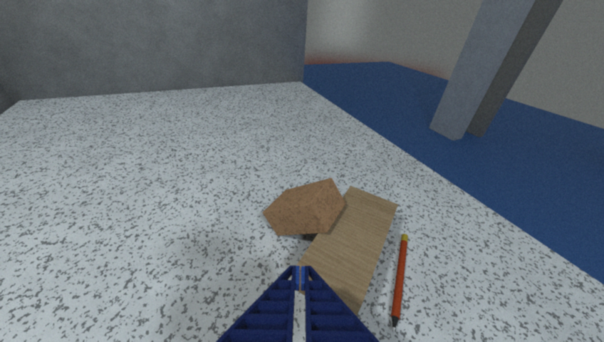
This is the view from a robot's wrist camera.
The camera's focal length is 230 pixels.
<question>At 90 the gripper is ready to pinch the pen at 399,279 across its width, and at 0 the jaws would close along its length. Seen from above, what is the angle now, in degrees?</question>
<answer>66</answer>
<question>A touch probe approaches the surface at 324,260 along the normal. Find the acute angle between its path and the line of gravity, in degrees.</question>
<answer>0</answer>
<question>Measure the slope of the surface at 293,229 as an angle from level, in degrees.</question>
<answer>90</answer>
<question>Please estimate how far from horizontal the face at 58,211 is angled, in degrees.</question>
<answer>0</answer>
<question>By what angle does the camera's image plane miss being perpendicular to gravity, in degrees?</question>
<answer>54</answer>
